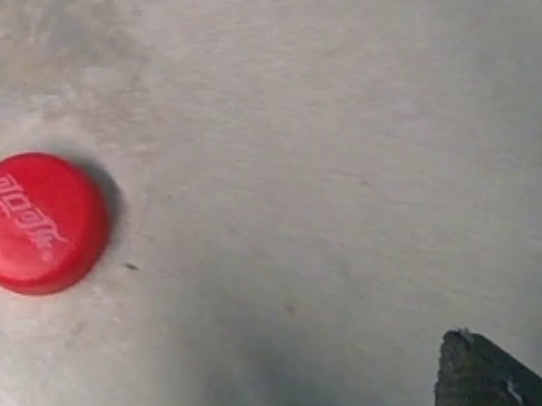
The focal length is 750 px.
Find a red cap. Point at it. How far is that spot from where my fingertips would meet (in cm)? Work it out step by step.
Where the fingertips would meet: at (198, 376), depth ~ 9.6 cm
Red cap: at (37, 225), depth ~ 15.4 cm
Ahead = object depth - fingertip depth = 15.4 - 9.6 = 5.8 cm
Right of the fingertips ~ -3.2 cm
Down from the fingertips ~ -1.1 cm
Total distance = sqrt(ahead**2 + right**2 + down**2) = sqrt(5.8**2 + (-3.2)**2 + (-1.1)**2) = 6.7 cm
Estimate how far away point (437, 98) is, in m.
0.169
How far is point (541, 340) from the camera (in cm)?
15.2
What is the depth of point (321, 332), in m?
0.155
